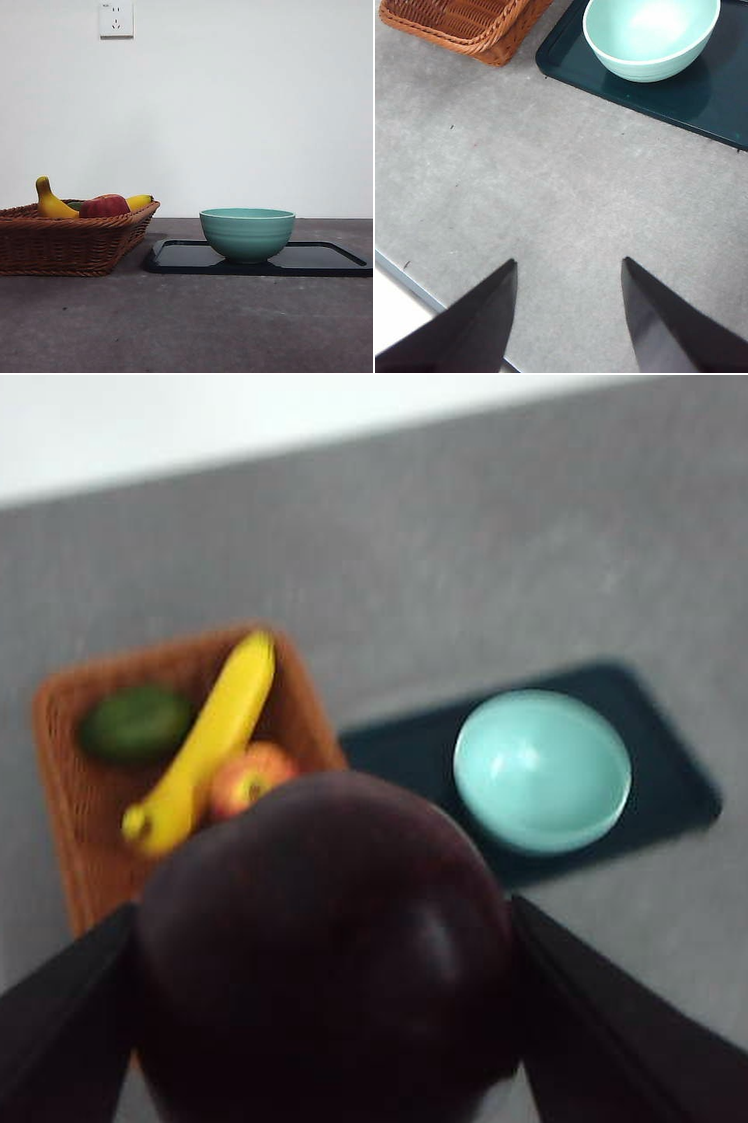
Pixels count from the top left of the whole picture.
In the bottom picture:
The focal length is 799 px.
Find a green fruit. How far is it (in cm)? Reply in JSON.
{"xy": [134, 723], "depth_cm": 57.4}
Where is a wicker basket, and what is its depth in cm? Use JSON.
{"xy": [85, 817], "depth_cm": 55.3}
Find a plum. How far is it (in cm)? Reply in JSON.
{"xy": [321, 961], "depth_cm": 9.1}
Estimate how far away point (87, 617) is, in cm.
70.6
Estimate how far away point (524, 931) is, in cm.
10.8
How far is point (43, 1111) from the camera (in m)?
0.086
